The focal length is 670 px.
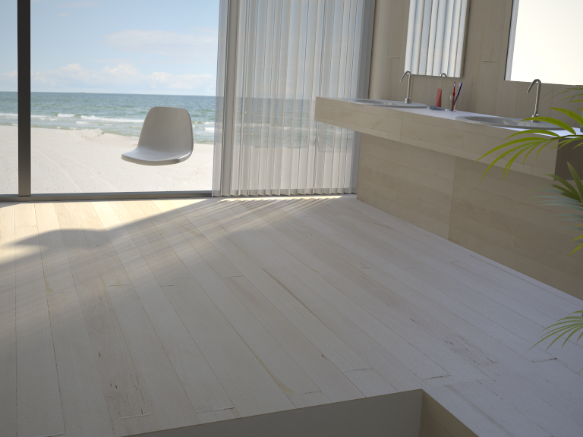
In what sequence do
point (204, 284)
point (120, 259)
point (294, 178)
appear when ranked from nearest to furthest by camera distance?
point (204, 284) < point (120, 259) < point (294, 178)

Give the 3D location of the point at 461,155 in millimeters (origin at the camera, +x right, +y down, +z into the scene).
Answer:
(835, -312, 3277)

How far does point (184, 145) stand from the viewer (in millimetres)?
4345

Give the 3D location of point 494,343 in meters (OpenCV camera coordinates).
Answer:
(0.77, 0.47, 2.58)

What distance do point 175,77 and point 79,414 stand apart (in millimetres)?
13220

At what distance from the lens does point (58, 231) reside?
3.80m

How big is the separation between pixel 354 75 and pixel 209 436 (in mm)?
3595

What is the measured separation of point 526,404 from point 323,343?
28.8 inches

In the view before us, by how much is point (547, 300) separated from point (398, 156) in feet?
5.70

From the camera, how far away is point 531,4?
351 cm

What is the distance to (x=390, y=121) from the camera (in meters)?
3.88

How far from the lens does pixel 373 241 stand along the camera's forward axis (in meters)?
3.95

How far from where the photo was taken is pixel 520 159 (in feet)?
9.48

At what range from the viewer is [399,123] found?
379cm

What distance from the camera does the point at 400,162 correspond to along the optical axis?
179 inches

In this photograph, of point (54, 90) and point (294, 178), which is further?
point (54, 90)

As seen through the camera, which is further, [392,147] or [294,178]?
[294,178]

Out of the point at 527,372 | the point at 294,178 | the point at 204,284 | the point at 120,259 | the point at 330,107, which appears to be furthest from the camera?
the point at 294,178

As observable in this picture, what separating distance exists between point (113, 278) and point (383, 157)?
2.34 m

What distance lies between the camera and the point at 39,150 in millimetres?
14095

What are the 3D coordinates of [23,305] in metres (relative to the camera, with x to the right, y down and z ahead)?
(-1.05, 0.34, 2.70)

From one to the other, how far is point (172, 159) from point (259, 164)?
0.96 meters

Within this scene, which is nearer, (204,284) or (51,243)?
(204,284)
